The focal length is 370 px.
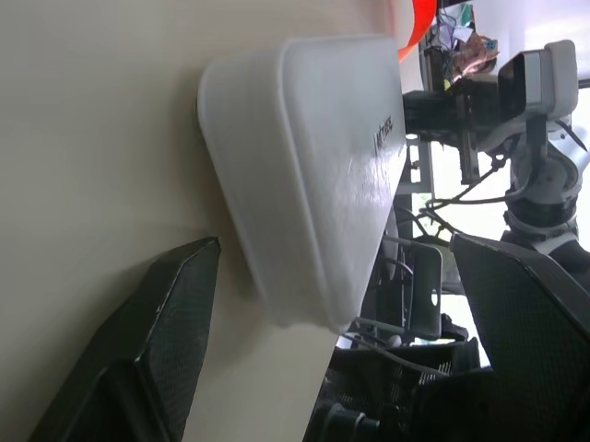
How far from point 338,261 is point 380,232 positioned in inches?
2.06

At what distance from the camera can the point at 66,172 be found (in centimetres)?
7.1

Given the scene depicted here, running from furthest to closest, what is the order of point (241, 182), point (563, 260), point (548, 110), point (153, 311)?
1. point (563, 260)
2. point (548, 110)
3. point (241, 182)
4. point (153, 311)

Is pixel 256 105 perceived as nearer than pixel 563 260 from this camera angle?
Yes

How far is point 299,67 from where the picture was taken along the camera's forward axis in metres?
0.08

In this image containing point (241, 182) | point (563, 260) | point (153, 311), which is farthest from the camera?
point (563, 260)

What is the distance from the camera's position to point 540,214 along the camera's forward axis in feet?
1.23

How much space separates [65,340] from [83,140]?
0.132 ft

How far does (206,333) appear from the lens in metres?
0.09

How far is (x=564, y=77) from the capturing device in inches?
9.15

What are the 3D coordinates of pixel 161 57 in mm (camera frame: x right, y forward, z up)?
(-32, 86, 39)

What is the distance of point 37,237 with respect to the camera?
6.7cm

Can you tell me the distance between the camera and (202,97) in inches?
3.40

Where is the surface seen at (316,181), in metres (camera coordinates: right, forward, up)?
(0.005, 0.084, 0.009)

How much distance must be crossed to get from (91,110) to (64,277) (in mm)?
35

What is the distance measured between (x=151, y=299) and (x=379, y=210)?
0.10 metres

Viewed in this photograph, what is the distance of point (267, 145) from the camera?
8.2cm

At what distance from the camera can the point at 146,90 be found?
8.3 cm

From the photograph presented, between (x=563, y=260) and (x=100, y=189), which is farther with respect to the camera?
(x=563, y=260)

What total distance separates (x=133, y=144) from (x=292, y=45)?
0.138 feet

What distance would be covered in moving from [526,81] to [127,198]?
0.26m

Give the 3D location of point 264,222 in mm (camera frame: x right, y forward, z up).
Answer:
(-8, 92, 0)

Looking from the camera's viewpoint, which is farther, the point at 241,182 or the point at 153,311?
the point at 241,182
